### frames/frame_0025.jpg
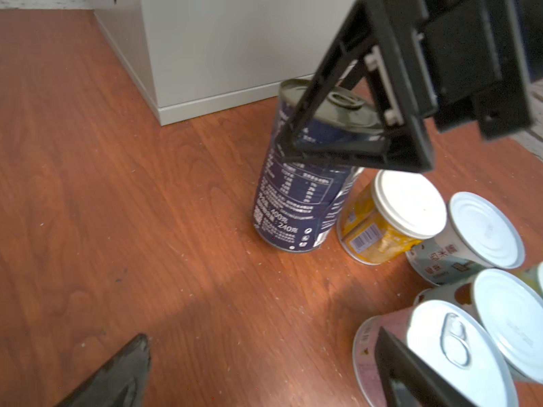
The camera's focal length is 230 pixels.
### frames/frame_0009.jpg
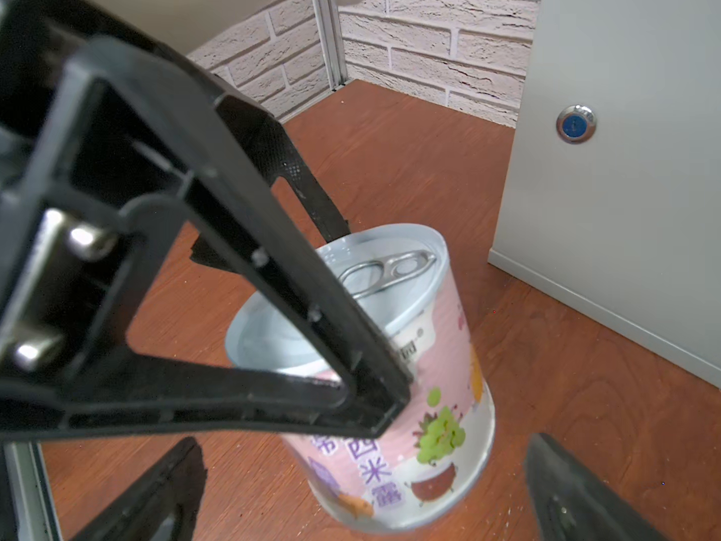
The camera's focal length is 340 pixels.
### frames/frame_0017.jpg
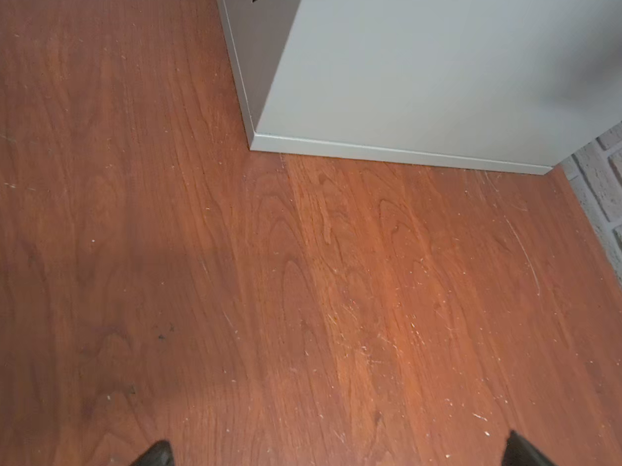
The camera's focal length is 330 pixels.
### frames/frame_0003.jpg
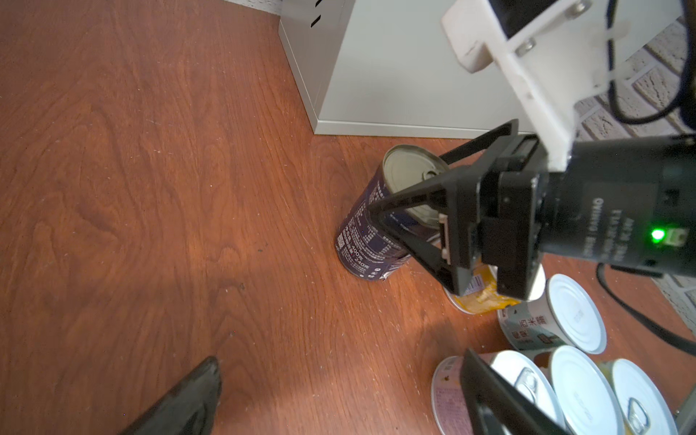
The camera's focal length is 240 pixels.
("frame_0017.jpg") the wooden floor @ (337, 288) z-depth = 31cm
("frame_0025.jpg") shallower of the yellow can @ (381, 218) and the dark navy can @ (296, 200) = the dark navy can
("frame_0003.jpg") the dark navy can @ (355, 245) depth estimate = 22cm
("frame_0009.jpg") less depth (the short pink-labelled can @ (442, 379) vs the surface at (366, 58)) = the short pink-labelled can @ (442, 379)
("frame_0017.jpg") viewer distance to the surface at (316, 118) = 32cm
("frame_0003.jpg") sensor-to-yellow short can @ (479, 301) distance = 25cm
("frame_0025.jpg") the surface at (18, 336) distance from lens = 14cm
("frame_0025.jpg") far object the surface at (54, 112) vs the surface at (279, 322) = the surface at (54, 112)
